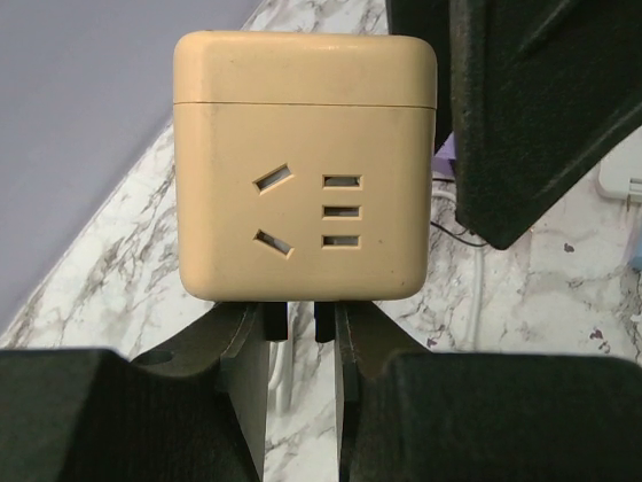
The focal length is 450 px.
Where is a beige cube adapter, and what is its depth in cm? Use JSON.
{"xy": [304, 131], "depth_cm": 9.3}
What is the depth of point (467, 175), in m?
0.086
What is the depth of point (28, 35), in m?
0.506
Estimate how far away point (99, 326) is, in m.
0.553
